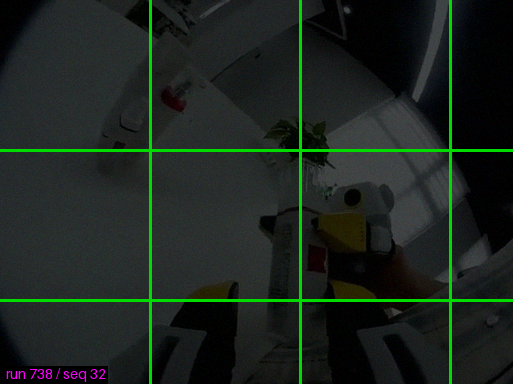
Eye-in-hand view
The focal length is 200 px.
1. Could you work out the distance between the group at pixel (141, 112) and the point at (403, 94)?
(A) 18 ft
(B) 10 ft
(B) 10 ft
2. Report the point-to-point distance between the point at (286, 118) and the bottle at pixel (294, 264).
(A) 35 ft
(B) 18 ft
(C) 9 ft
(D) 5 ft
(C) 9 ft
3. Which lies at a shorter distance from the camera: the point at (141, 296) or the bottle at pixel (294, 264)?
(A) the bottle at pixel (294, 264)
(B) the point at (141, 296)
(A) the bottle at pixel (294, 264)
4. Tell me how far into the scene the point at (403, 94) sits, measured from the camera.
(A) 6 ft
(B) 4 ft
(A) 6 ft
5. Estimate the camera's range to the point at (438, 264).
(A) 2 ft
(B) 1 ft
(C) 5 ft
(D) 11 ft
(C) 5 ft
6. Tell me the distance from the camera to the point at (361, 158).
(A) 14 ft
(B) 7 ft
(B) 7 ft
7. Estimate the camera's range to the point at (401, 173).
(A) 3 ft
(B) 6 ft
(B) 6 ft
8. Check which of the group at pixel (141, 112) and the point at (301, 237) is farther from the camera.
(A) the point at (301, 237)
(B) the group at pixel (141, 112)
(B) the group at pixel (141, 112)
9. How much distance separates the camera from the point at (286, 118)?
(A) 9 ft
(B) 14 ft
(A) 9 ft
